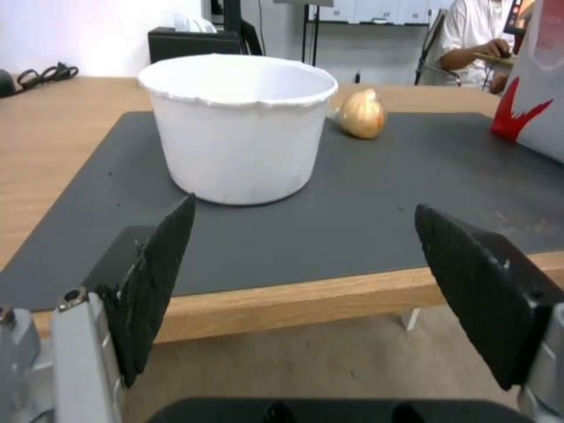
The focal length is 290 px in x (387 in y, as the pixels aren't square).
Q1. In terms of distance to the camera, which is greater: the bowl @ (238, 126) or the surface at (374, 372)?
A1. surface at (374, 372)

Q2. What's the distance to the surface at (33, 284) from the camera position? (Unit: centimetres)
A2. 23.0

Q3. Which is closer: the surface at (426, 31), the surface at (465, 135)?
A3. surface at (465, 135)

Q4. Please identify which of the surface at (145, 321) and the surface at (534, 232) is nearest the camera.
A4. surface at (145, 321)

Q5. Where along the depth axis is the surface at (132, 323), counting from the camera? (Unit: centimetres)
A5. 8.5

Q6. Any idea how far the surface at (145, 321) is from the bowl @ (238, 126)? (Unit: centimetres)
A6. 21.3

